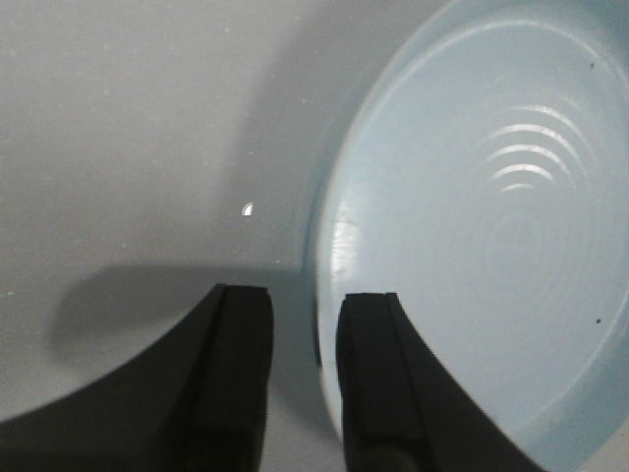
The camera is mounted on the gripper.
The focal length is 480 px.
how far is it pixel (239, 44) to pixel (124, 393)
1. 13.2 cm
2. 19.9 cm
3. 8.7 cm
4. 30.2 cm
3.
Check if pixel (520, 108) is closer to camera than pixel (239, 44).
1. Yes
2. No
2.
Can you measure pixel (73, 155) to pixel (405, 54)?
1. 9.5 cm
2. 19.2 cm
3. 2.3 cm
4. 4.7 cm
1.
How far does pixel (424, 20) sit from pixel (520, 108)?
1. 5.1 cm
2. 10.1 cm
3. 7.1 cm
1.
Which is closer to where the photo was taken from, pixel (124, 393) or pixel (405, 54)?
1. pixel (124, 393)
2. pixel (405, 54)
1.
